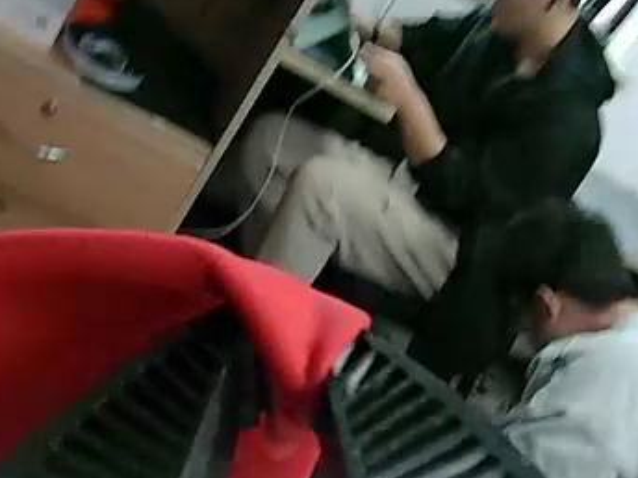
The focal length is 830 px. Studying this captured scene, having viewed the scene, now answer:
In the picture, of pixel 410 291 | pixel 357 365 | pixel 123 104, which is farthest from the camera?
pixel 410 291

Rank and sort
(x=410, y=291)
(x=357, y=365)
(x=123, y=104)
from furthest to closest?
(x=410, y=291)
(x=123, y=104)
(x=357, y=365)

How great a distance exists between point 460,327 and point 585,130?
51.3cm

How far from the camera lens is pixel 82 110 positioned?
1317 millimetres

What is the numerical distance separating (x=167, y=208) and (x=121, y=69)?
0.257 m

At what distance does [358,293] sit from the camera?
1872 millimetres

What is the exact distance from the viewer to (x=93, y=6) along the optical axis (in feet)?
4.944

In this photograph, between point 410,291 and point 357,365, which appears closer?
point 357,365

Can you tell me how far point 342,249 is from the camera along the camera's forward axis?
180.0 cm

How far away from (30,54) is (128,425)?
51.50 inches

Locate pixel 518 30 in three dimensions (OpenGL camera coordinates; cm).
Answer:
(43.8, 45.9, -181.2)

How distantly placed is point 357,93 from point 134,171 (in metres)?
0.618

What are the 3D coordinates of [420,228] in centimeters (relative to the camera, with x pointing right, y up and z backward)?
(22.3, 2.3, -184.0)

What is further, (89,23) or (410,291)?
(410,291)

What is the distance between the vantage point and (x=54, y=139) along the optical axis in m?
1.341

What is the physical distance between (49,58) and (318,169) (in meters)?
0.624

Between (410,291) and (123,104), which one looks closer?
(123,104)

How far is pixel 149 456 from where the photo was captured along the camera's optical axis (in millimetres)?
98

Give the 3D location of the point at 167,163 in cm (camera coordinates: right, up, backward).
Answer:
(-24.6, 12.2, -135.7)

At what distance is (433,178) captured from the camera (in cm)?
187.5

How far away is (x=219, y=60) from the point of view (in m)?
1.583

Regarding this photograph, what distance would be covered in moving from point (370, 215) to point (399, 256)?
11.7 centimetres

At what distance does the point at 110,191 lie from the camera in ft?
4.536
